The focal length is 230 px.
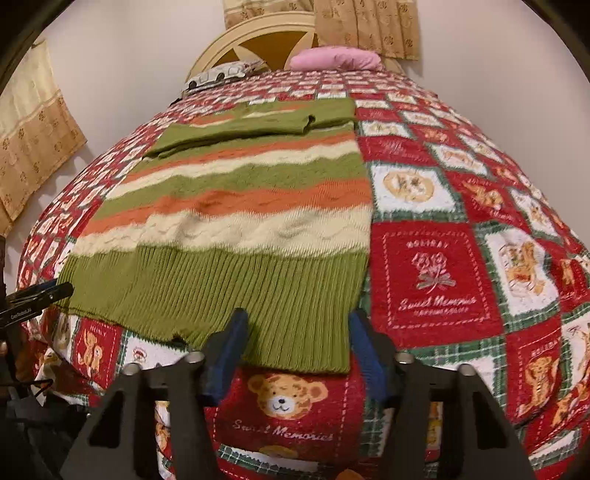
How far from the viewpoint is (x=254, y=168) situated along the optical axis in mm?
232

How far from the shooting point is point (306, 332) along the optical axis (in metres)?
0.125

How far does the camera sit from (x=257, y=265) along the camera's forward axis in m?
0.155

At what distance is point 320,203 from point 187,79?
225.7 centimetres

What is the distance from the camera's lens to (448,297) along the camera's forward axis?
0.396 ft

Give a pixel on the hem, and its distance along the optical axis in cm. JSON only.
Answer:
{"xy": [221, 288], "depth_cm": 14.9}

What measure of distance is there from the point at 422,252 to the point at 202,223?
0.179m

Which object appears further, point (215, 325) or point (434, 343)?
point (215, 325)

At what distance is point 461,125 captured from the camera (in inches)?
13.75

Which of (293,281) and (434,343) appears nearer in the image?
(434,343)

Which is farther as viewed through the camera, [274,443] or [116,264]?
[116,264]

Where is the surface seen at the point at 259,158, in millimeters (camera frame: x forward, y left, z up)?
(248, 43, 112)

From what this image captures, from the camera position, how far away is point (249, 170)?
0.229 metres

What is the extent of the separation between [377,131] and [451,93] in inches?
73.52

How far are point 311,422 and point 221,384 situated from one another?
63mm

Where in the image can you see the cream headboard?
[258, 37]

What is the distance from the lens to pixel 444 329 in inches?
4.33

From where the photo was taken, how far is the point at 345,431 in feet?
0.301

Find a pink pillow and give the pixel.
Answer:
(336, 59)

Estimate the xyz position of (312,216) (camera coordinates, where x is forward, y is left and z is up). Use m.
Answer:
(0.171, -0.012, 0.029)
